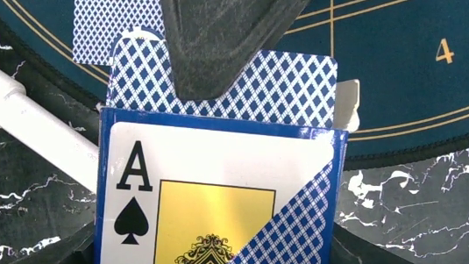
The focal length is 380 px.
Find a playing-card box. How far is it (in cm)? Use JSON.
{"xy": [217, 186], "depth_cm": 10.2}
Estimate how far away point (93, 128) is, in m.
0.256
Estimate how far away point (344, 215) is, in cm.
25.4
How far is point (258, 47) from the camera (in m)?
0.094
